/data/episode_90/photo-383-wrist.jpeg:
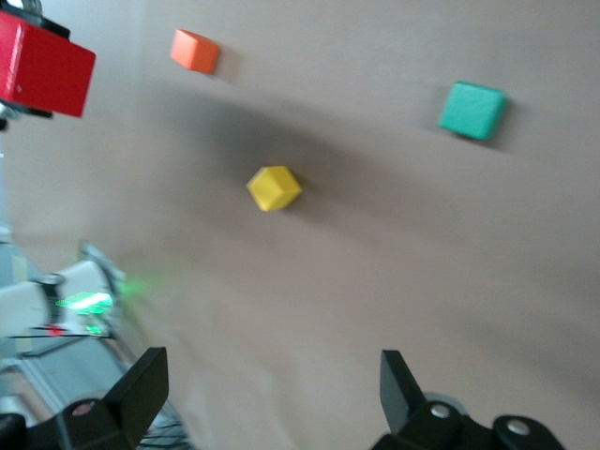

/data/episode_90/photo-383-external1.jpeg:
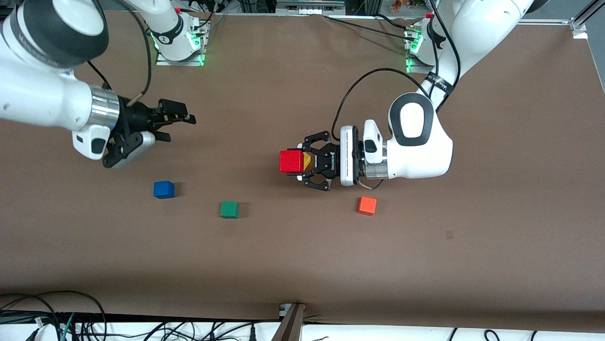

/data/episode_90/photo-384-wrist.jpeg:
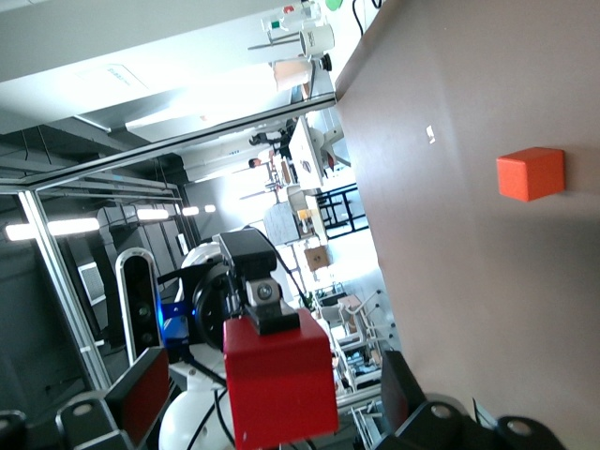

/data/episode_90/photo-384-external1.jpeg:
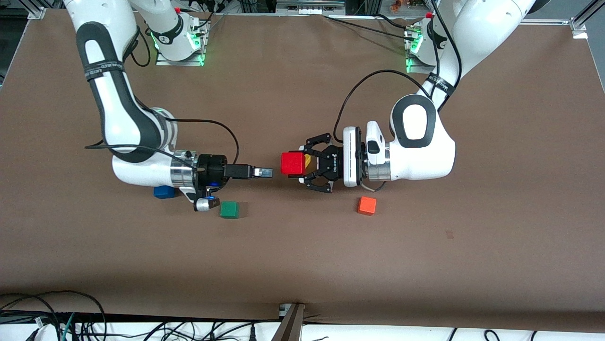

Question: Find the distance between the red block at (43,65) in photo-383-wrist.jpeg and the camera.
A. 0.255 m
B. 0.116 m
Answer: A

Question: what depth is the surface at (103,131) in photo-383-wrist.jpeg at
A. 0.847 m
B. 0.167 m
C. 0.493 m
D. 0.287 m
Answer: A

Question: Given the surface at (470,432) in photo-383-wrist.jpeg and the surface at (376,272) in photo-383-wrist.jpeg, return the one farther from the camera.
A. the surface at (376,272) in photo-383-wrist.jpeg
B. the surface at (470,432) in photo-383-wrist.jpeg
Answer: A

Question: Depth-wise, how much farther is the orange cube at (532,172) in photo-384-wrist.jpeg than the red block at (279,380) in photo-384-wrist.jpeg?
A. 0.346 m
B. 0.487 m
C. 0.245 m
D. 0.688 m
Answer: C

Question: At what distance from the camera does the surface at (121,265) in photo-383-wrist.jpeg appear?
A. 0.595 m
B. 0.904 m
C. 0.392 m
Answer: B

